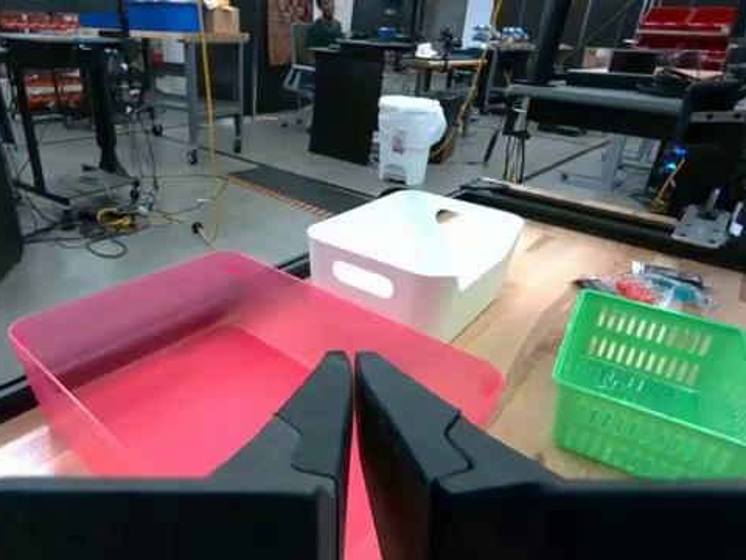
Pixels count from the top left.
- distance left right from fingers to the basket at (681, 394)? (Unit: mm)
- It's 275 mm right.
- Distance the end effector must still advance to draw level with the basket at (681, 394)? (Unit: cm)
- Roughly 23.4 cm.
